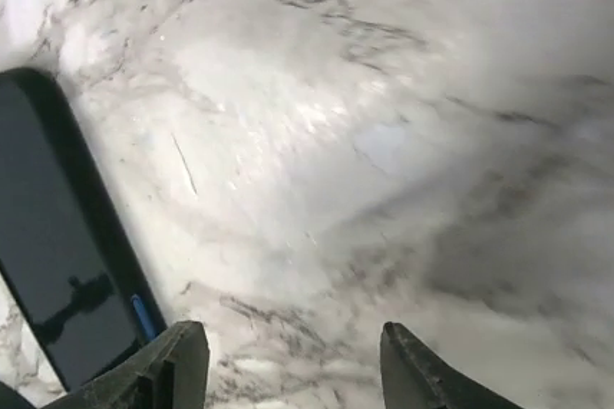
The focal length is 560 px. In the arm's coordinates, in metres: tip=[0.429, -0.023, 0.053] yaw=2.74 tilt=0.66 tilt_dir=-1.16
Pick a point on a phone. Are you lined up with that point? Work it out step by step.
Phone: pixel (13, 151)
Spot straight below the gripper: (341, 289)
Offset right in the image ≈ -0.125 m
Offset up in the image ≈ 0.033 m
Image right, in the arm's axes = (cos(yaw), sin(yaw)) = (cos(2.74), sin(2.74)) = (-0.920, 0.391)
Image up, in the arm's axes = (-sin(yaw), cos(yaw)) = (-0.391, -0.920)
Move = offset right × image right + offset up × image up = -0.125 × (-0.920, 0.391) + 0.033 × (-0.391, -0.920) = (0.102, -0.079) m
New position = tip + move = (0.429, -0.023) + (0.102, -0.079) = (0.531, -0.102) m
Length of the move = √(0.102² + (-0.079)²) = 0.129 m
Lined up (within 0.02 m)? 0.129 ≥ 0.02, so no
